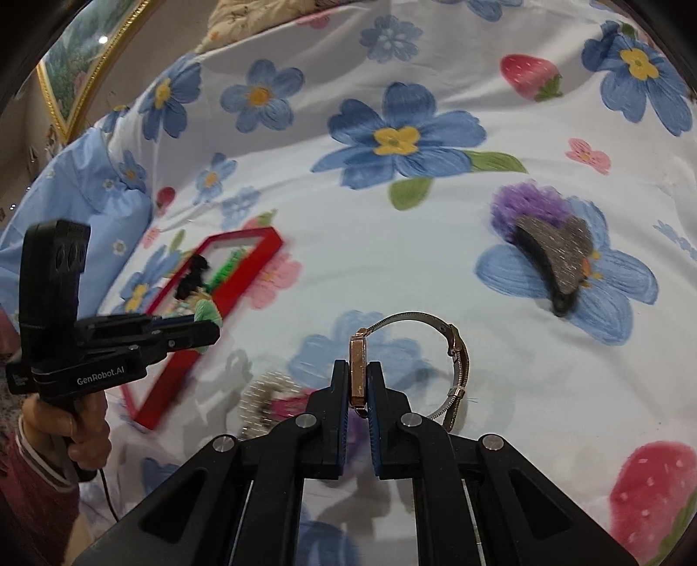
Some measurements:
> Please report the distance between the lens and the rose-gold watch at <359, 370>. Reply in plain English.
The rose-gold watch at <359, 370> sits 0.114 meters from the camera.
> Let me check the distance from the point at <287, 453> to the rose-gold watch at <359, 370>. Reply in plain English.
distance from the point at <287, 453> to the rose-gold watch at <359, 370> is roughly 0.059 meters
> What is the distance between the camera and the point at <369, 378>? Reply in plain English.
In this image, the depth of the point at <369, 378> is roughly 0.107 meters.
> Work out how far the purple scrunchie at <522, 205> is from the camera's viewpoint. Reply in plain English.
The purple scrunchie at <522, 205> sits 0.198 meters from the camera.
